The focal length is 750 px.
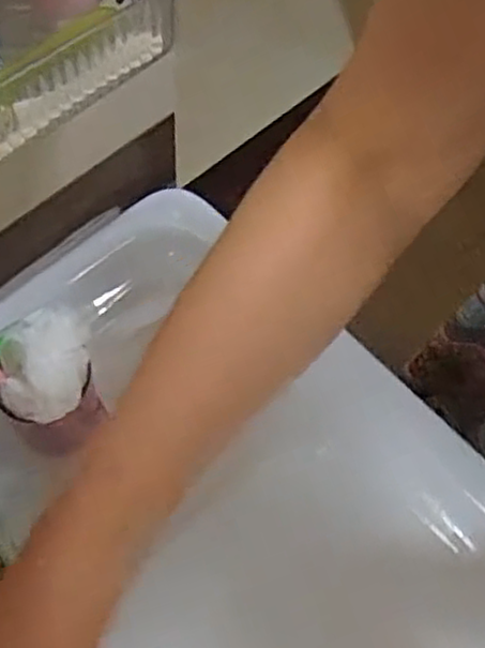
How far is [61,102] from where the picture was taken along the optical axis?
1.110 ft

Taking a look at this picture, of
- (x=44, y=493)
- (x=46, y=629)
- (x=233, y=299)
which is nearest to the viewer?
(x=46, y=629)

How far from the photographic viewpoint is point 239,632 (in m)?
0.595

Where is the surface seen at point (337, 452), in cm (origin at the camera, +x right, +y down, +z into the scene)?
(6.8, 9.1, 57.9)

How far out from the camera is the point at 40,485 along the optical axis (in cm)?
54.2

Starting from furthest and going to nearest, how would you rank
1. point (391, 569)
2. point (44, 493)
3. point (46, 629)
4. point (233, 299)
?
point (391, 569), point (44, 493), point (233, 299), point (46, 629)

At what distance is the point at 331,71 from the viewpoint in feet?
5.690

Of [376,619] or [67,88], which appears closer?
[67,88]

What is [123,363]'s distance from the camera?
61.4cm

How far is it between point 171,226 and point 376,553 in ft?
0.971

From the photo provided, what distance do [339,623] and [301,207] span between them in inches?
14.84

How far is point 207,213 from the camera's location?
64.0cm

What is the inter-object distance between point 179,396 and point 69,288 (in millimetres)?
310

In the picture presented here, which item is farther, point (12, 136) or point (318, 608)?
point (318, 608)

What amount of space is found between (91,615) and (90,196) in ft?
1.221

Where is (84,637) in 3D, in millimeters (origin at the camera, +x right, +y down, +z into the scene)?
(-61, 117, 301)

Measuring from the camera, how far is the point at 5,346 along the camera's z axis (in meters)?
0.479

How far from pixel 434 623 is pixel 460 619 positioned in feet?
0.061

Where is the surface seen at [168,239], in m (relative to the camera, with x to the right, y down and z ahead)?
(-0.063, -0.072, 0.629)

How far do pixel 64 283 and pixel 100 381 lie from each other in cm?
8.4

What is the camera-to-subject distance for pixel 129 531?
0.310m

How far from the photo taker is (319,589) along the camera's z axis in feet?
1.963

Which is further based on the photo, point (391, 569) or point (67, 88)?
point (391, 569)
